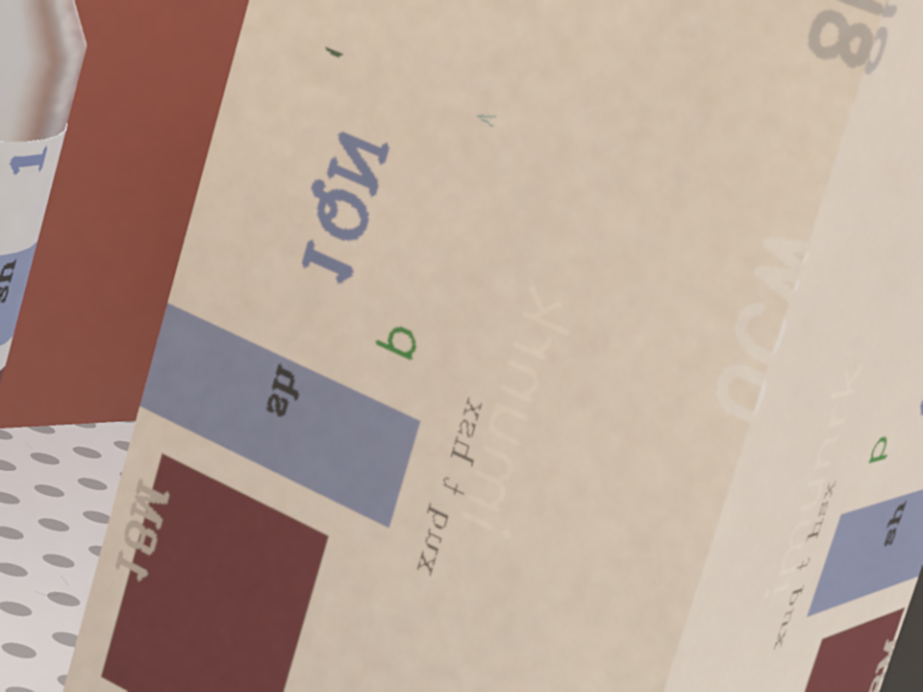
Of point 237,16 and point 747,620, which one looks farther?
point 237,16

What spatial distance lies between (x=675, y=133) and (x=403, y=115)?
3.4cm

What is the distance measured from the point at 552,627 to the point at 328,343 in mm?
41

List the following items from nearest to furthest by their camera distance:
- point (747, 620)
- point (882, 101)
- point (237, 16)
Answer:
point (882, 101), point (747, 620), point (237, 16)

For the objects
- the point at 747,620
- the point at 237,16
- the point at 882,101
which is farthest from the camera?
the point at 237,16

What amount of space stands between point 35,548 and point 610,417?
8.20 inches

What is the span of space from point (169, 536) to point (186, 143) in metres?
0.22

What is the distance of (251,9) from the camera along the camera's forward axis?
360 millimetres

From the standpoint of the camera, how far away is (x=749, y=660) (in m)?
0.36

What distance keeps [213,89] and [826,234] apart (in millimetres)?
273

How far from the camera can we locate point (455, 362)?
1.150ft

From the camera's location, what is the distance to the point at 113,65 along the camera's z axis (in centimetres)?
56.7

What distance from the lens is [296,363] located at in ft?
1.19

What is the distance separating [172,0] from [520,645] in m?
0.25

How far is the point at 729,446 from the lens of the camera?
0.33 m

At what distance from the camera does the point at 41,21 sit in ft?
1.53

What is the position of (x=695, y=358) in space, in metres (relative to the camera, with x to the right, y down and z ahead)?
(0.024, 0.001, 0.335)

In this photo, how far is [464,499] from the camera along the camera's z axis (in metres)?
0.35

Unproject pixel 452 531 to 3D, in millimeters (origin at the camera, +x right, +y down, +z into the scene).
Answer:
(-1, 20, 352)

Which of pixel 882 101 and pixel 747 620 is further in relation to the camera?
pixel 747 620

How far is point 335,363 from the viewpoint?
35.9cm

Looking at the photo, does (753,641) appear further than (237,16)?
No

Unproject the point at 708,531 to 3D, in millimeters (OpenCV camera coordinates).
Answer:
(26, 20, 336)
